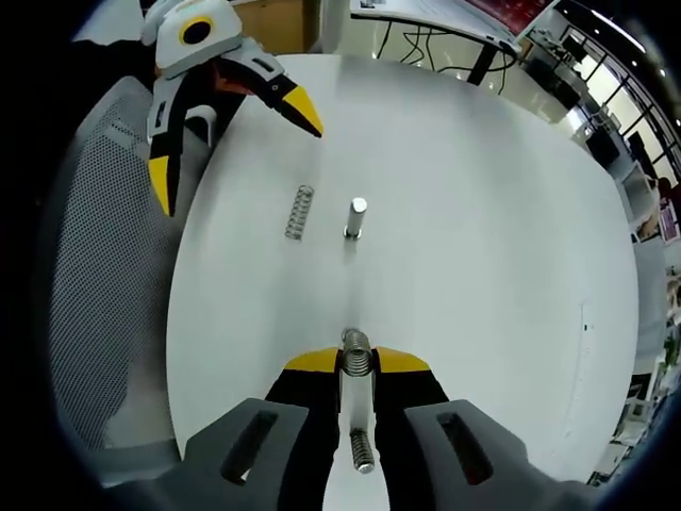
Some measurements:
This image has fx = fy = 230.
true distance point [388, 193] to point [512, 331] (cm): 20.5
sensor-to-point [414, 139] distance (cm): 25.1
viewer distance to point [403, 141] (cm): 24.9
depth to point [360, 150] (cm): 23.8
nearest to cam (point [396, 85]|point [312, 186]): point [312, 186]
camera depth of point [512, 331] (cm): 18.9
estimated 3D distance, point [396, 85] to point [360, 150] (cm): 17.7
